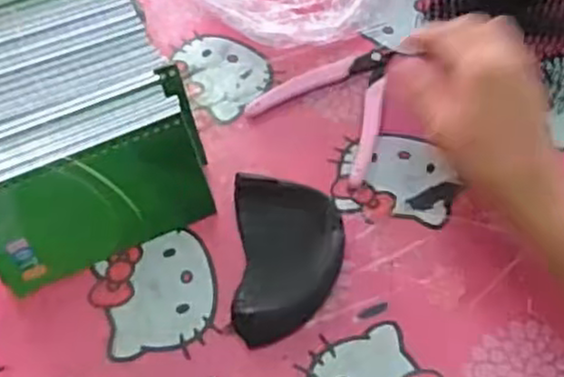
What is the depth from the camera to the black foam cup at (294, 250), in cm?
43.6
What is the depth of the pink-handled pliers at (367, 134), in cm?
51.2
